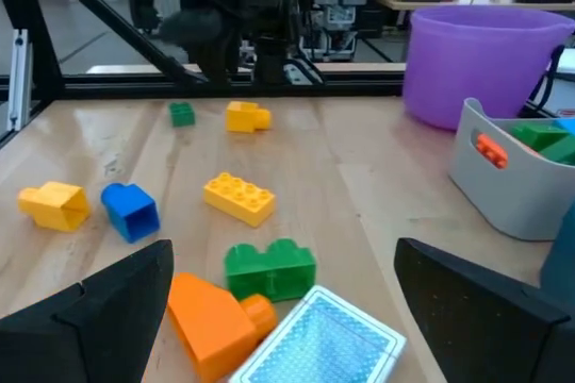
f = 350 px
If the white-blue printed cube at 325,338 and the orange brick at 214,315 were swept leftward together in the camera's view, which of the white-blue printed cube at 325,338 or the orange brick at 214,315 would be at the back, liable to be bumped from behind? the white-blue printed cube
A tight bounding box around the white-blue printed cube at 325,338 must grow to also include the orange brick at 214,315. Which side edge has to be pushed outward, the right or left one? left
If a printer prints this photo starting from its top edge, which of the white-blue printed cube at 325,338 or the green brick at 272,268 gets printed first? the green brick
